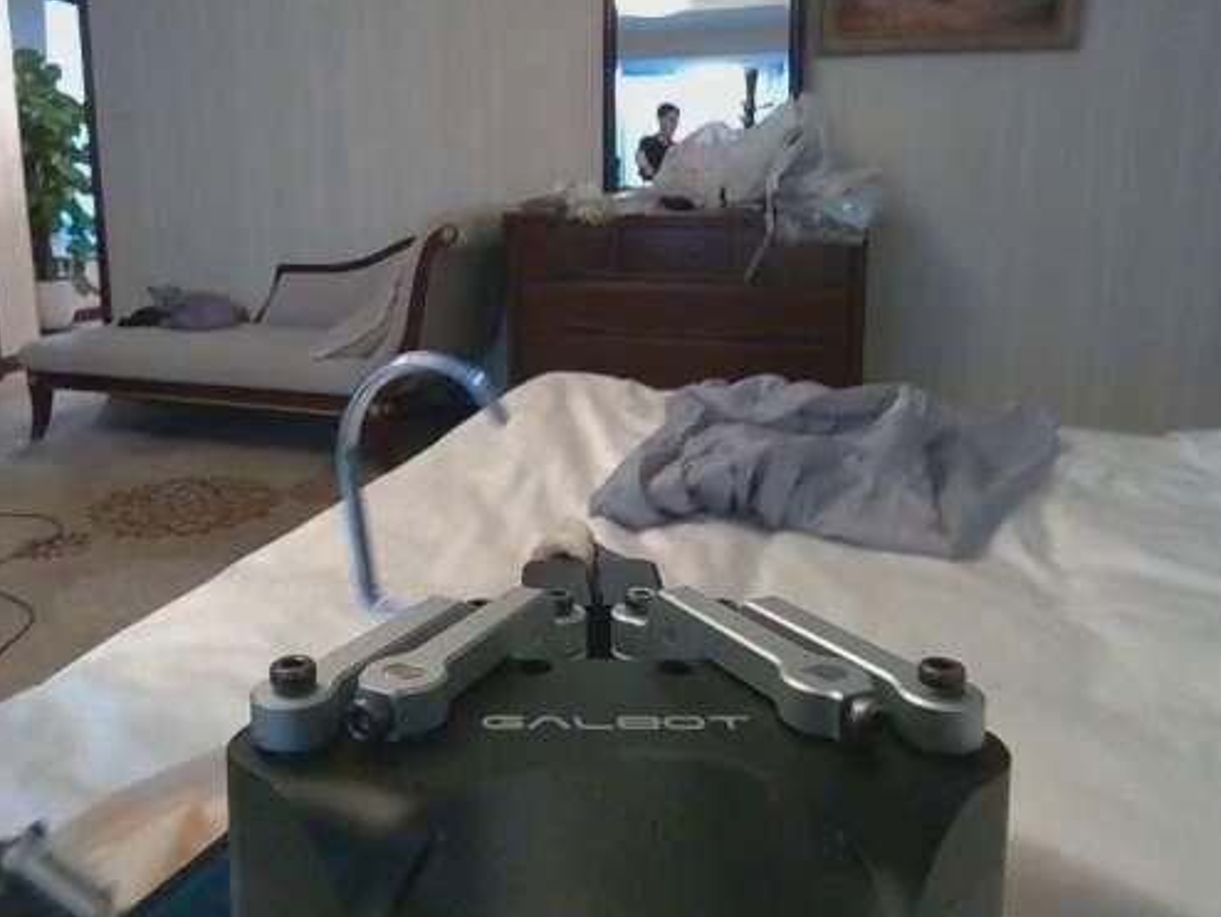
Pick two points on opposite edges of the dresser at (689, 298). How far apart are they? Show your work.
Actual size ≈ 113.2 cm
Opposite edges: (511, 294), (864, 302)
Size in pixels = √((864 - 511)² + (302 - 294)²) = 353 px
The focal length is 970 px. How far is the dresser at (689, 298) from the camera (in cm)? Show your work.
Depth = focal length × actual size / size in pixels = 970 × 113.2 / 353 = 311.1 cm
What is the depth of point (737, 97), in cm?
338.2
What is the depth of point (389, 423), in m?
3.308
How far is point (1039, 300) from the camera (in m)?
3.214
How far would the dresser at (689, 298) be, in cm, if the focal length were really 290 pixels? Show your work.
Depth = focal length × actual size / size in pixels = 290 × 113.2 / 353 = 93.0 cm
